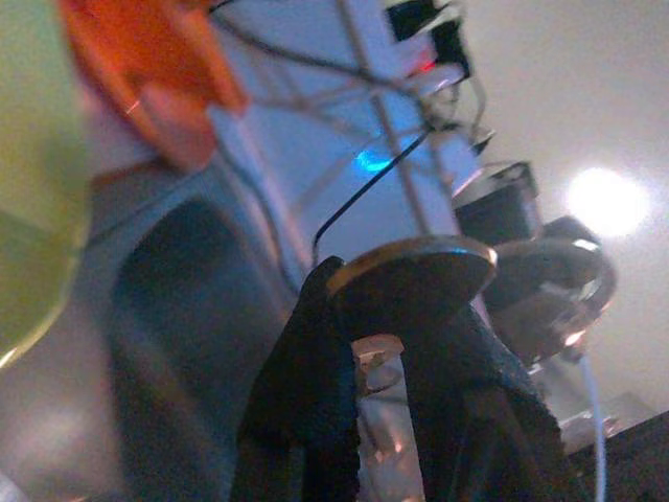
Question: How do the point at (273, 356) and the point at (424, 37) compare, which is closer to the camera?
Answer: The point at (273, 356)

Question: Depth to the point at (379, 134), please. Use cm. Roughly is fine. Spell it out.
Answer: Fifty centimetres

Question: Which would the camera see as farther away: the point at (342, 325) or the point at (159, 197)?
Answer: The point at (159, 197)

